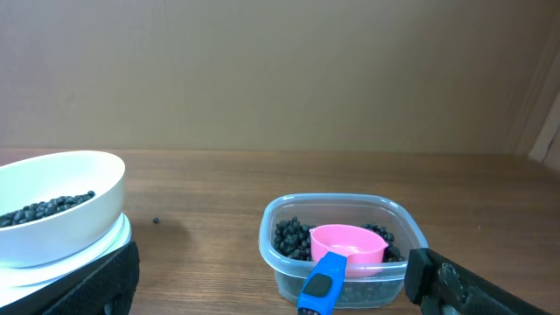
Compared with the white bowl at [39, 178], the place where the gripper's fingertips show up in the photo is lower.
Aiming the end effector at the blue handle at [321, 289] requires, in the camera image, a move down.
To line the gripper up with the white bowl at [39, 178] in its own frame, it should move 0.31 meters to the left and 0.11 meters down.
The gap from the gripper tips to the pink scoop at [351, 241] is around 0.23 meters.
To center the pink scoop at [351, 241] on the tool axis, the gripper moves 0.08 meters to the right and 0.14 meters down.
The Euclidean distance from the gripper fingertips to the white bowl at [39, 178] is 0.41 meters.
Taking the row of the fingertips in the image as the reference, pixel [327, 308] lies below it.
